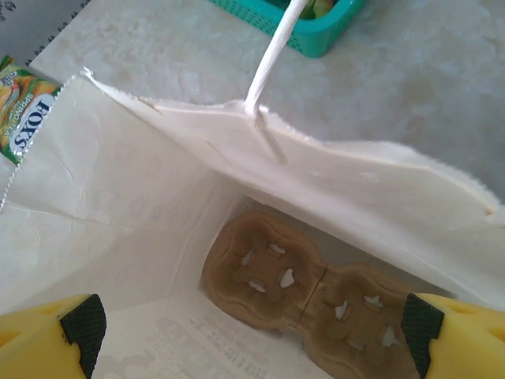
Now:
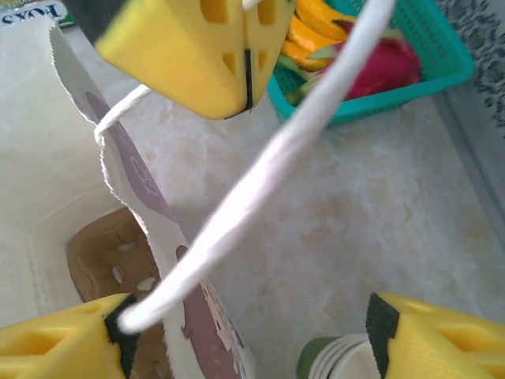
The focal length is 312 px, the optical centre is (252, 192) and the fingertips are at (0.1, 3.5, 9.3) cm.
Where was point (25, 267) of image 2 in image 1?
[190, 327]
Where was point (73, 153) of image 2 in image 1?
[167, 204]
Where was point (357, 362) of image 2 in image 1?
out of view
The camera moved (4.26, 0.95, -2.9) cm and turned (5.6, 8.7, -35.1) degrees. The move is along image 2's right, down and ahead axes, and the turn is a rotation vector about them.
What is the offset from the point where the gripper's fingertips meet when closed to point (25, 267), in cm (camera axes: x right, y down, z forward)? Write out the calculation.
In image 1: (190, 327)
Lens distortion: small, but the shift is too small to rely on once the turn is undone
Depth by eye: about 24.7 cm
Right of the camera: about -18.3 cm
Down from the camera: about 6.0 cm
From the fingertips = (right, down, depth) - fingertips = (-18.3, 6.0, 24.7) - (0.1, 3.5, 9.3) = (-18.4, 2.5, 15.4) cm
Between the fingers? no
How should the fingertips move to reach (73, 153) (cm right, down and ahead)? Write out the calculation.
In image 1: (167, 204)
Lens distortion: small
Corrected for the turn = (167, 204) rotated by (-5.6, -8.7, 35.1) degrees = (116, 166)
Parallax in x = 116 - 73 = 43 px
Pixels from centre = 116 - 252 = -136 px
Depth = (focal length * move right - pixels from centre * move ahead) / parallax = (312 * 4.26 - (-136) * (-2.9)) / 43 = (1329.12 - 394.4) / 43 = 934.72 / 43 = 21.7 cm
Right of the camera: about -12.6 cm
Down from the camera: about -2.8 cm
From the fingertips = (right, down, depth) - fingertips = (-12.6, -2.8, 21.7) - (0.1, 3.5, 9.3) = (-12.7, -6.3, 12.4) cm
Between the fingers? no
